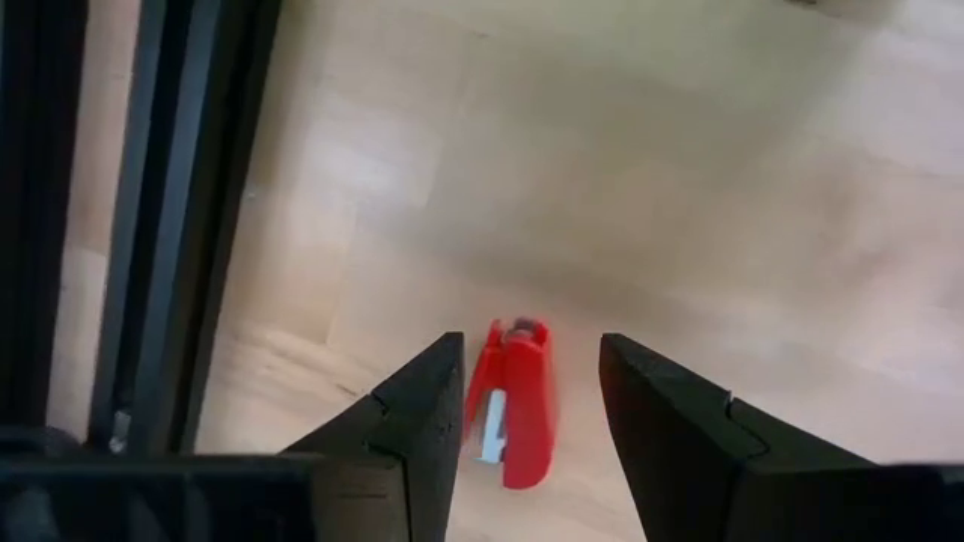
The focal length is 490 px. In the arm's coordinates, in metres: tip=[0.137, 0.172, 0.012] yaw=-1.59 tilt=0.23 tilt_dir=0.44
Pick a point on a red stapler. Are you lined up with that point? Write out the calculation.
Red stapler: at (512, 399)
Going straight down, the gripper lands at: (530, 350)
Gap right in the image ~ -0.005 m
Gap up in the image ~ -0.012 m
Image right, in the arm's axes = (cos(yaw), sin(yaw)) = (cos(-1.59), sin(-1.59)) = (-0.019, -1.000)
Image up, in the arm's axes = (-sin(yaw), cos(yaw)) = (1.000, -0.019)
Move = gap right * image right + gap up * image up = -0.005 * (-0.019, -1.000) + (-0.012) * (1.000, -0.019) = (-0.012, 0.005) m
Goal = tip + move = (0.137, 0.172) + (-0.012, 0.005) = (0.125, 0.177) m
Length of the move = sqrt((-0.012)**2 + 0.005**2) = 0.013 m
Lined up (within 0.02 m)? 0.013 < 0.02, so yes
